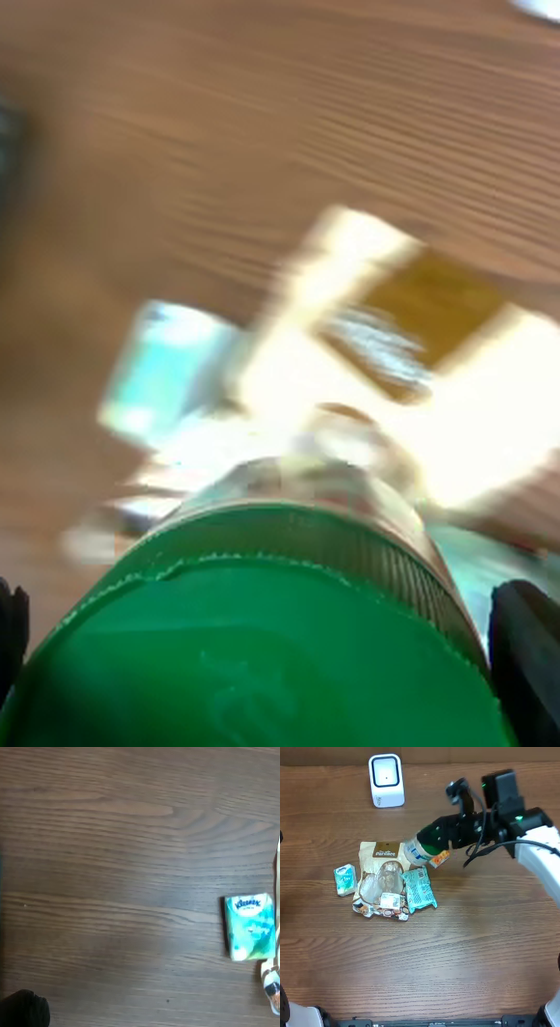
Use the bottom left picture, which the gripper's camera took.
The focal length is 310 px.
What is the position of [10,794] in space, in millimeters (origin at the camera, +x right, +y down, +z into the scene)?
(-145, -105, 387)

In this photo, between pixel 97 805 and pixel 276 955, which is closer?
pixel 276 955

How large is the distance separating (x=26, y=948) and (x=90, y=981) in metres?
0.08

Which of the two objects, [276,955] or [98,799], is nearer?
[276,955]

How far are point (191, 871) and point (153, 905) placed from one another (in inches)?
2.48

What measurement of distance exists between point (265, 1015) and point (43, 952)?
0.28m

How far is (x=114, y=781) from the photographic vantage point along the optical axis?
38.7cm

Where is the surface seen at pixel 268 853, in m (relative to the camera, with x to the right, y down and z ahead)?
(0.163, -0.043, 0.379)

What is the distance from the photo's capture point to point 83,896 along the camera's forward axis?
0.38 meters

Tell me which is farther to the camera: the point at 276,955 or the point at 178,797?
the point at 178,797

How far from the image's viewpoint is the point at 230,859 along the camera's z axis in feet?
1.24

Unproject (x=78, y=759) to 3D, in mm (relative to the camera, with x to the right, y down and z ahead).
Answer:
(-70, -150, 389)

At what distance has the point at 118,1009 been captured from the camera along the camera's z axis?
1.215 ft

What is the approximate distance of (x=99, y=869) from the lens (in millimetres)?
381

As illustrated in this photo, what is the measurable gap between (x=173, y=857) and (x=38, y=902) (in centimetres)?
16.4

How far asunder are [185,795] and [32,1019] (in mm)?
338

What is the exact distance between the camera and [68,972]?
374mm

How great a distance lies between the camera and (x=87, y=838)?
383 millimetres

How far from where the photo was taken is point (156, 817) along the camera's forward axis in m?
0.38

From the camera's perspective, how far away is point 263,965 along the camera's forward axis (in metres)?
0.36

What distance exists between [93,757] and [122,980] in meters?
0.27
